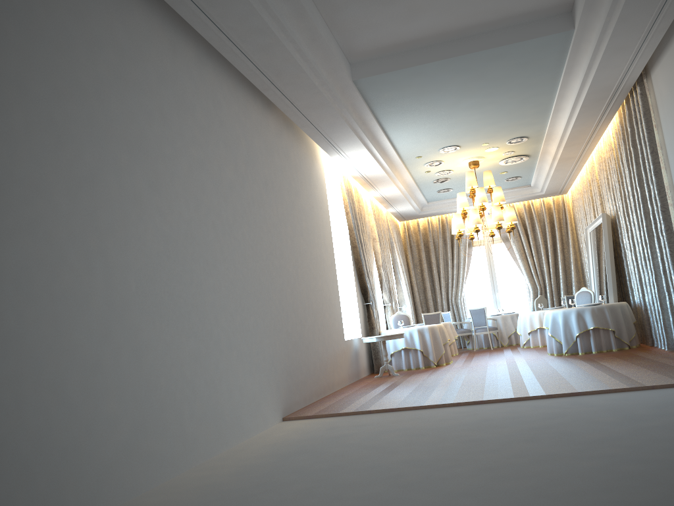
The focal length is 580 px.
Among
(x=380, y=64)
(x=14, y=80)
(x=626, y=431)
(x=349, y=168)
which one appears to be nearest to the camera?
(x=14, y=80)

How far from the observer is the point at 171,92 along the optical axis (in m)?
5.57

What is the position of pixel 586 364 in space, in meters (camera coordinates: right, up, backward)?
(3.78, -1.68, -8.83)

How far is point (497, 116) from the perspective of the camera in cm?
1026

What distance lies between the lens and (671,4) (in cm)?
648

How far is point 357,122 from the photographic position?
9222 millimetres

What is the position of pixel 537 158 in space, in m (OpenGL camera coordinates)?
(4.64, 2.19, -13.53)

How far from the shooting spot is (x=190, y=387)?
16.7ft

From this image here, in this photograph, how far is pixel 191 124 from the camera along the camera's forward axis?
5883 millimetres

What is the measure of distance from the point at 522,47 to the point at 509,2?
2.77ft

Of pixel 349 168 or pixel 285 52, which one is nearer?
pixel 285 52

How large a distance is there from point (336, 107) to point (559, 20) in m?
3.12

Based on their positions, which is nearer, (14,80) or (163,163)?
(14,80)

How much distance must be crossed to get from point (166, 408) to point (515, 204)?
14.7 m

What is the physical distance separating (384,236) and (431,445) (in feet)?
34.8

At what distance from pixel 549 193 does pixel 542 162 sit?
3087mm

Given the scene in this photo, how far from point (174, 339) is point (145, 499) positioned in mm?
1336

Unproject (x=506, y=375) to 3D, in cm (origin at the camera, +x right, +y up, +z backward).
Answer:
(251, -181, -866)

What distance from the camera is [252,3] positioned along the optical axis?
5.48m

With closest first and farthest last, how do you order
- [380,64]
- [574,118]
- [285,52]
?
1. [285,52]
2. [380,64]
3. [574,118]

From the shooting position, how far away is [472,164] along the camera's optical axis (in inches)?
507

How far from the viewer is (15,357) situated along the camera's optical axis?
3307mm

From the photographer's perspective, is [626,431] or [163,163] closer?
[626,431]
